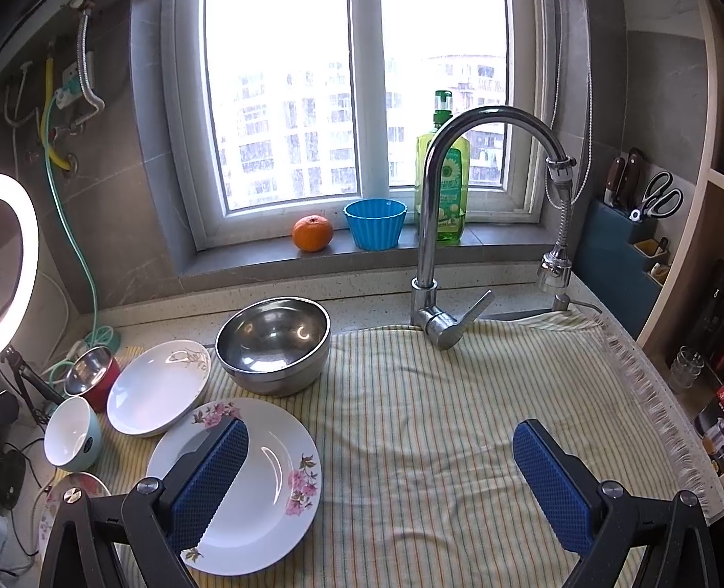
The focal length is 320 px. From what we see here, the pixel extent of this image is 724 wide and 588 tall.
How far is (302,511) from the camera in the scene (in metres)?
0.227

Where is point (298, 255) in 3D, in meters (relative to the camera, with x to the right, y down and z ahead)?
(-0.116, -0.071, 0.567)

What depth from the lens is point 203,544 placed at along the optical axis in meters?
0.199

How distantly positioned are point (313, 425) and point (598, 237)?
0.616m

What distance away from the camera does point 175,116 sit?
47.3 cm

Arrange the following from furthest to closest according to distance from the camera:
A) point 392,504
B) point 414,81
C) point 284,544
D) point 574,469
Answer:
point 414,81
point 392,504
point 284,544
point 574,469

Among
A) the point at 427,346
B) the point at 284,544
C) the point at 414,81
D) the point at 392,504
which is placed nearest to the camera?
the point at 284,544

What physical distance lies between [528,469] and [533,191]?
708 mm

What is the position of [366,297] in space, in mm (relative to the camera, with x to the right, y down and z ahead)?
(9, 6, 591)

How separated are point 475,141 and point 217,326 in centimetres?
67.1

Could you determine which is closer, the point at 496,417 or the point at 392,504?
the point at 392,504

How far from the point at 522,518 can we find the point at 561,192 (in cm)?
37.3

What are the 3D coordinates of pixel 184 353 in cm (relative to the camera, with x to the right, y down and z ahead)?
(-27.4, 8.4, 42.5)

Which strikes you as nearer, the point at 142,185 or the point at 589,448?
the point at 589,448

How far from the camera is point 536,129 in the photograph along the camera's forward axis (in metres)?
0.284

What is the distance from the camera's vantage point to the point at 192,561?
6.87 inches

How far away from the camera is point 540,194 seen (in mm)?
622

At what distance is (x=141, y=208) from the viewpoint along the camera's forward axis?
0.460m

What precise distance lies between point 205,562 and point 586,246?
79.5 cm

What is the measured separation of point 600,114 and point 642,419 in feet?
1.760

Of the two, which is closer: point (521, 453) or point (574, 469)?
point (574, 469)

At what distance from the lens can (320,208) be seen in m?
0.631

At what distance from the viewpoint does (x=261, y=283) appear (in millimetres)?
571
